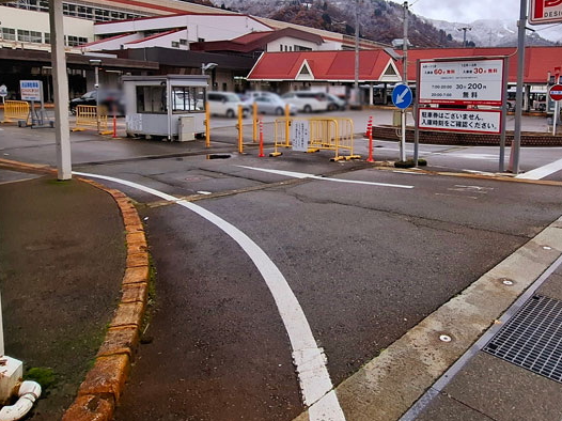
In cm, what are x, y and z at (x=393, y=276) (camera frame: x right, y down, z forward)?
(97, 52, 372)

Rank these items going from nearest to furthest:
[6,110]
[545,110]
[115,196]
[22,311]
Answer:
1. [22,311]
2. [115,196]
3. [6,110]
4. [545,110]

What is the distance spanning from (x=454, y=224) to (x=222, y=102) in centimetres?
2081

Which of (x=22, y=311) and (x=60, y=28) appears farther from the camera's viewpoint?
(x=60, y=28)

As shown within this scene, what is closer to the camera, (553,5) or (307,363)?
(307,363)

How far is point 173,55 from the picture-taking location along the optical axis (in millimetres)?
37070

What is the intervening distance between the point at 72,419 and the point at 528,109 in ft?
121

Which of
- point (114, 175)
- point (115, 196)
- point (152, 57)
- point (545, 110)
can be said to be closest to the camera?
point (115, 196)

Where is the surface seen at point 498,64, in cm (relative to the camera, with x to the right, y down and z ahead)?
(424, -284, 769)

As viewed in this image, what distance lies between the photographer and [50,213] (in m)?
5.48

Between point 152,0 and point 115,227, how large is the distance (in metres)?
58.2

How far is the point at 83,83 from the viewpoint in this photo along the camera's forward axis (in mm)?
38531

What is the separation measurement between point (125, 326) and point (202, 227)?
7.79 ft

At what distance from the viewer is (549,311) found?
3076mm

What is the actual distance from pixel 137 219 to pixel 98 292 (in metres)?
1.82

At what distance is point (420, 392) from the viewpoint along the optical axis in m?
2.36

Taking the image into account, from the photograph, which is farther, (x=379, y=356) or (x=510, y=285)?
(x=510, y=285)

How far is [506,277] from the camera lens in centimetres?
360

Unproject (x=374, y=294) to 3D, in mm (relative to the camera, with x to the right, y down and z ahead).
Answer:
(736, 606, 3430)

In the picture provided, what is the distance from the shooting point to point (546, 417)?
2.13m

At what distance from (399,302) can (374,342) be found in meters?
0.56

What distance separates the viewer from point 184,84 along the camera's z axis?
1409 cm

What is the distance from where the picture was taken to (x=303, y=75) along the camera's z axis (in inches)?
1303
